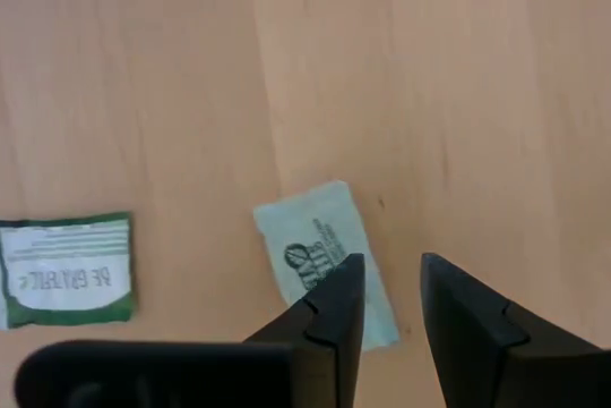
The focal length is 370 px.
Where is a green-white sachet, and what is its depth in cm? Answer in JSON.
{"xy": [56, 260], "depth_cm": 13.1}
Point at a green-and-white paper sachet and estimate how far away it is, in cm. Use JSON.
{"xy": [310, 224], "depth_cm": 13.2}
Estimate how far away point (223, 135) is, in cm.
13.1
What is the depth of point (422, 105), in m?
0.131
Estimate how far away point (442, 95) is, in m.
0.131
